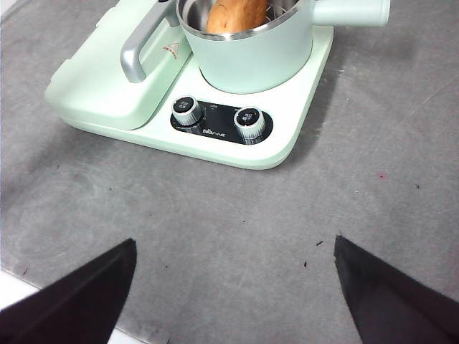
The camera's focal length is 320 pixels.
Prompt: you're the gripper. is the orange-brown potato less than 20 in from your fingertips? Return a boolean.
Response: true

